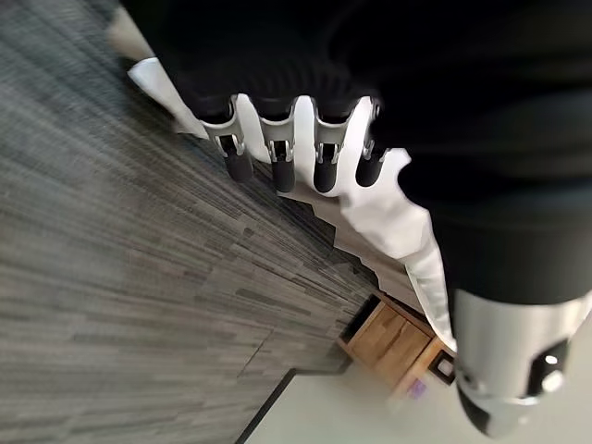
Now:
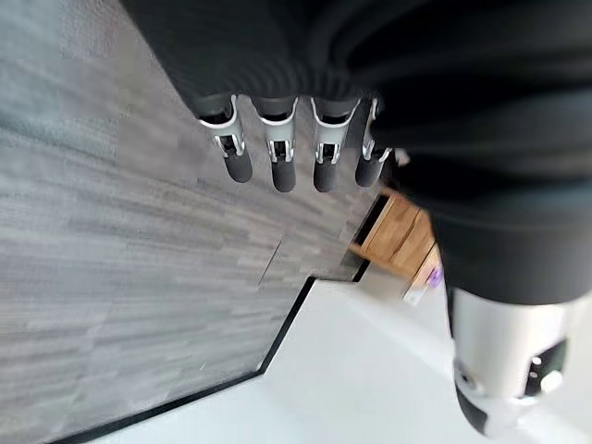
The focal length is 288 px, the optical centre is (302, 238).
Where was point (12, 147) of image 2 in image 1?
[41, 285]
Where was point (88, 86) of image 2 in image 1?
[115, 240]
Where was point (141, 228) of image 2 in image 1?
[134, 336]
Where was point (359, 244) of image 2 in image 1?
[345, 341]
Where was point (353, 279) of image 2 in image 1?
[338, 371]
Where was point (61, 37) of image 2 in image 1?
[101, 210]
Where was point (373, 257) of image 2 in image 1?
[357, 358]
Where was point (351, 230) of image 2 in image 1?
[340, 327]
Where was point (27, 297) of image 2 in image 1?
[21, 394]
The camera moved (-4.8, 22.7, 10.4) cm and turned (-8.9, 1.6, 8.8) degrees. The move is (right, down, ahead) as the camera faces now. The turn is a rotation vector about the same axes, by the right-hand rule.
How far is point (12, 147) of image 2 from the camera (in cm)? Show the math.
In image 1: (41, 285)
Lens distortion: small
With the camera's turn undone = (41, 285) rotated by (8.9, -1.6, -8.8) degrees = (39, 281)
Disparity in y = 281 - 147 = 134 px
Pixels from centre = 281 - 238 = 43 px
Depth = (focal length · move down - pixels from centre · move ahead) / disparity = (288 · 22.7 - 43 · 10.4) / 134 = (6537.6 - 447.2) / 134 = 6090.4 / 134 = 45.5 cm
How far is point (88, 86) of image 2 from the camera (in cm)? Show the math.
In image 1: (115, 240)
Lens distortion: small
With the camera's turn undone = (115, 240) rotated by (8.9, -1.6, -8.8) degrees = (102, 225)
Disparity in y = 225 - 86 = 139 px
Pixels from centre = 225 - 238 = -13 px
Depth = (focal length · move down - pixels from centre · move ahead) / disparity = (288 · 22.7 - (-13) · 10.4) / 139 = (6537.6 - (-135.2)) / 139 = 6672.8 / 139 = 48.0 cm
